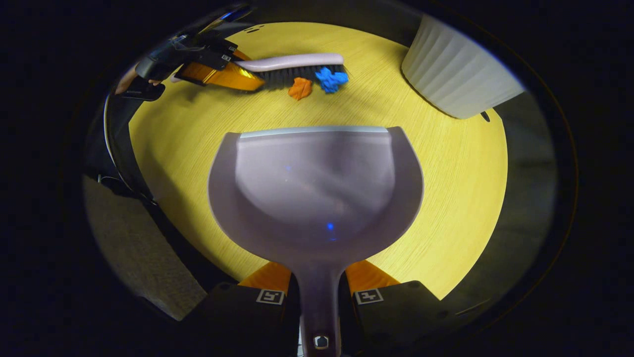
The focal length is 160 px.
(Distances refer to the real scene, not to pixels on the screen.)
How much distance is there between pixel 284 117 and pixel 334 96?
0.09m

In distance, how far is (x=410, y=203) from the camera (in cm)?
12.2

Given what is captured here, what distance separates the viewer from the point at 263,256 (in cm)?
10.8

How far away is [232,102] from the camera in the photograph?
0.21 metres

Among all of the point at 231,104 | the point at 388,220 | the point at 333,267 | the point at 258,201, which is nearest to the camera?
the point at 333,267

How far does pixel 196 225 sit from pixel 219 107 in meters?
0.23

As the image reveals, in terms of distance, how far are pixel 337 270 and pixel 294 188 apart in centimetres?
10.3

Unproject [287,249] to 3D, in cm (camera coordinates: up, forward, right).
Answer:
(-6.9, 13.0, -2.7)

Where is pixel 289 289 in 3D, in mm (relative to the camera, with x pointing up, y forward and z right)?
(-76, 77, -18)

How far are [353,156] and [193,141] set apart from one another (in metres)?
0.26

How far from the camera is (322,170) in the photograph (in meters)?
0.17

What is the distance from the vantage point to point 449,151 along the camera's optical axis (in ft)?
0.62

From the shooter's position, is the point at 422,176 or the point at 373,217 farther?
the point at 373,217

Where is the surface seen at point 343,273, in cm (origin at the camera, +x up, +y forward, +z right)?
(-7.4, 9.6, 1.9)

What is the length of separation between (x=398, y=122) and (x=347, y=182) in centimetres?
13.9

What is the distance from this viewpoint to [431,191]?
0.600 feet

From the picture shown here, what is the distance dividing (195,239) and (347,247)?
0.751 ft

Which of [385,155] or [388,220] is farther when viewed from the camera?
[385,155]

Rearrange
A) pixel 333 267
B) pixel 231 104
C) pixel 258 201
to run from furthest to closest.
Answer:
pixel 231 104, pixel 258 201, pixel 333 267

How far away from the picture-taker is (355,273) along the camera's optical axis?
9.4 cm

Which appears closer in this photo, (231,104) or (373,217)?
(373,217)

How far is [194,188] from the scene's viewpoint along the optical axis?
191 mm

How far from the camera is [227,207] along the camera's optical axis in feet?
0.45
